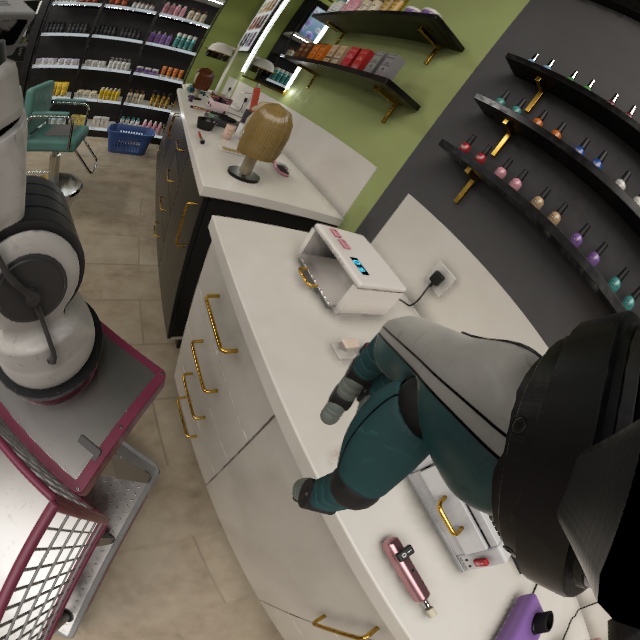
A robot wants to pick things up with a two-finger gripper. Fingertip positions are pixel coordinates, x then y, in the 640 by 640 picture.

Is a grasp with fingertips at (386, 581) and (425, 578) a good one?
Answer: Yes

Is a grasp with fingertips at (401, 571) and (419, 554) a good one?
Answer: No

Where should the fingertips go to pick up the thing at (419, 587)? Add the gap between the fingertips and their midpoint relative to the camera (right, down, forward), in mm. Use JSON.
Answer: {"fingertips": [[388, 586], [422, 573]], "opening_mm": 73, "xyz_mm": [127, 381, 282]}

